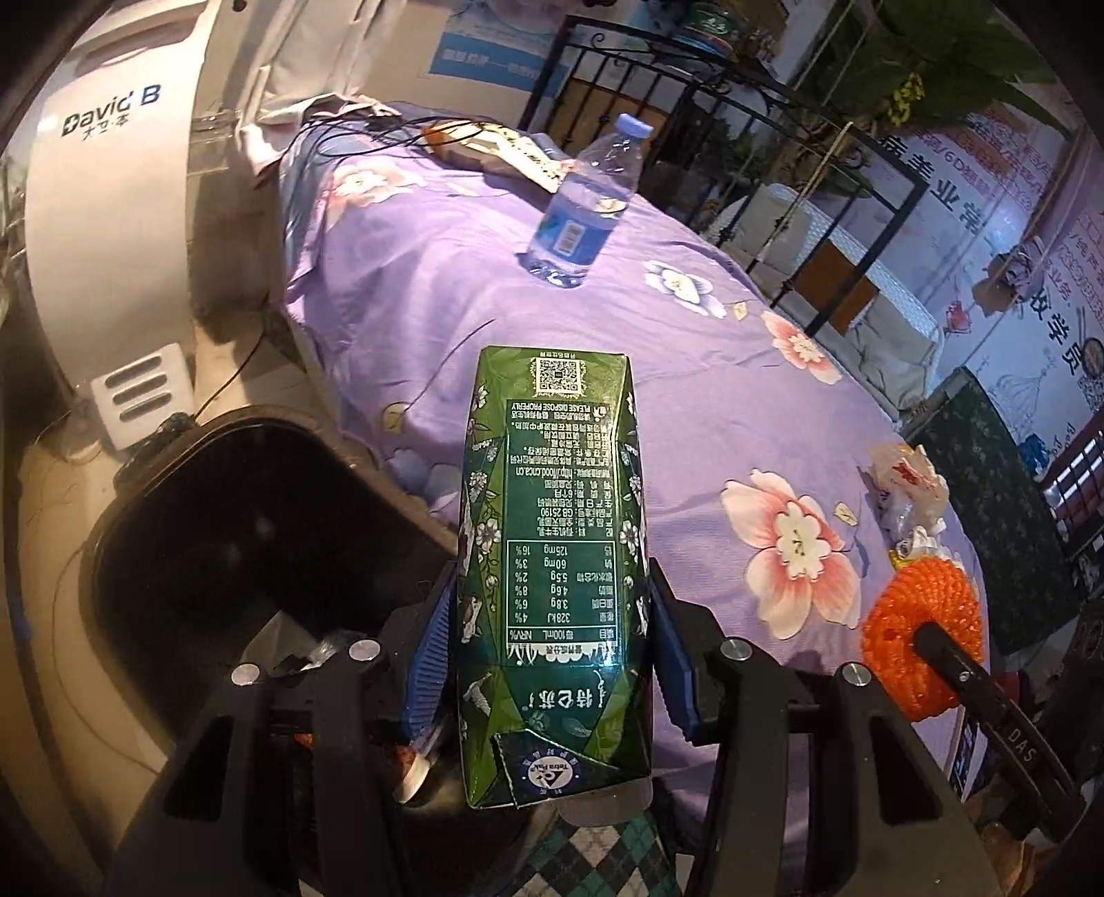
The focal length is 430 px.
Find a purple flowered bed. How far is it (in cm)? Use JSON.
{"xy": [553, 325], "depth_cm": 32.6}
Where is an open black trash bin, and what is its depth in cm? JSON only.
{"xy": [228, 525], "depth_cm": 25.5}
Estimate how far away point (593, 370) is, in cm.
12.1
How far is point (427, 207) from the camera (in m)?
0.38
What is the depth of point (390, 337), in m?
0.33
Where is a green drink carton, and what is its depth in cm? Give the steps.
Location: (553, 553)
Opposite edges: (458, 577), (646, 575)
Apparent span = sqrt((646 - 458)^2 + (577 - 575)^2) = 188 px
Physical span ≈ 4.4 cm
Depth = focal length * physical span / apparent span = 430 * 4.4 / 188 = 10.1 cm
